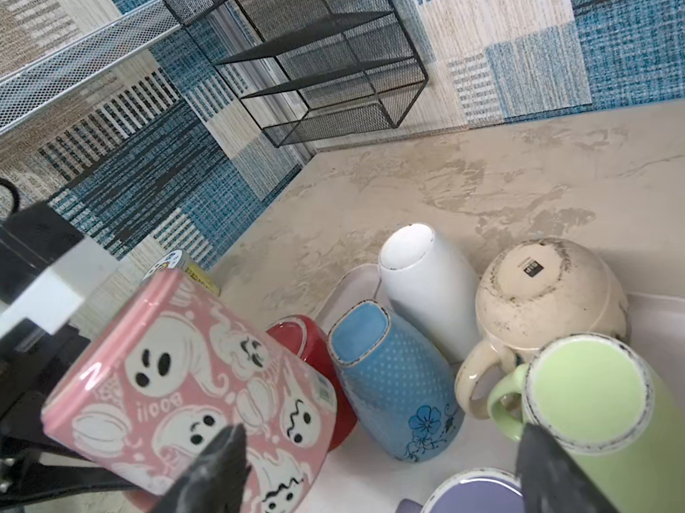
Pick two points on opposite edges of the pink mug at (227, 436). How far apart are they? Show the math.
Physical size ≈ 12.3 cm
Opposite edges: (97, 339), (304, 493)
Apparent size = sqrt((304 - 97)^2 + (493 - 339)^2) = 258 px
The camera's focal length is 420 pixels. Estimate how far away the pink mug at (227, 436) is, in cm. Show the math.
Depth = focal length * physical size / apparent size = 420 * 12.3 / 258 = 20.0 cm
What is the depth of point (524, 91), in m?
0.63
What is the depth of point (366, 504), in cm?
32.2
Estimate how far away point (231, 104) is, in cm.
89.8
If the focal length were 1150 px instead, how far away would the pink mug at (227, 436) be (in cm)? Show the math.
Depth = focal length * physical size / apparent size = 1150 * 12.3 / 258 = 54.8 cm
